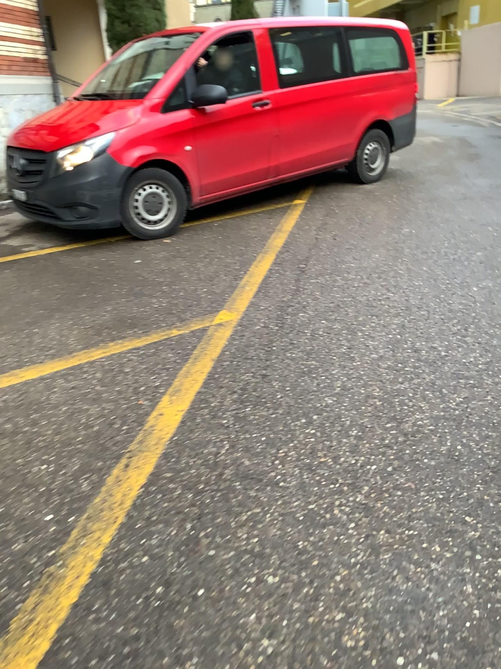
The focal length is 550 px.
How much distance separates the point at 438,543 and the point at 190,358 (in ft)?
5.18

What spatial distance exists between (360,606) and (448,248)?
11.6 feet

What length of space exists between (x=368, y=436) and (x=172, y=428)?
80cm

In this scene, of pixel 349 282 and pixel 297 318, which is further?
pixel 349 282

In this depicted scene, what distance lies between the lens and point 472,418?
2.25 m

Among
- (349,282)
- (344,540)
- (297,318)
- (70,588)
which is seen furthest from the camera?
(349,282)

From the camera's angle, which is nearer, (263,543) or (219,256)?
(263,543)

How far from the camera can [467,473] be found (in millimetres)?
1937

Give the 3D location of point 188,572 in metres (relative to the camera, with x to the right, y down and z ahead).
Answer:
(-0.18, 0.72, 1.62)

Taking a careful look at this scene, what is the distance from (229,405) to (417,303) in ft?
5.15

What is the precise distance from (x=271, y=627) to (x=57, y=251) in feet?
13.8

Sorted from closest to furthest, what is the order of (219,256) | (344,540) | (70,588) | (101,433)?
(70,588) → (344,540) → (101,433) → (219,256)

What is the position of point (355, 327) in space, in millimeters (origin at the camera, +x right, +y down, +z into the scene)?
(601, -3, 3141)

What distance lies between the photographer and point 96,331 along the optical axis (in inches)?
128

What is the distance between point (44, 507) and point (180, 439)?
57 cm

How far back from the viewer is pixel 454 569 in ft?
5.21

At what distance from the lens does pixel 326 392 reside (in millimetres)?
2512

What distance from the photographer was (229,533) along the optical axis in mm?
1756

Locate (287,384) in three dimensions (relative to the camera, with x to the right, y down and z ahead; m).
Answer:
(0.18, 0.27, 2.59)

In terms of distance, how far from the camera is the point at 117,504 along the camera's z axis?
190 centimetres

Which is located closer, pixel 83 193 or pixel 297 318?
pixel 297 318

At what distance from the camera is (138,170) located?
16.1 ft

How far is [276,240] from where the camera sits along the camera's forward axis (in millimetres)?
4887
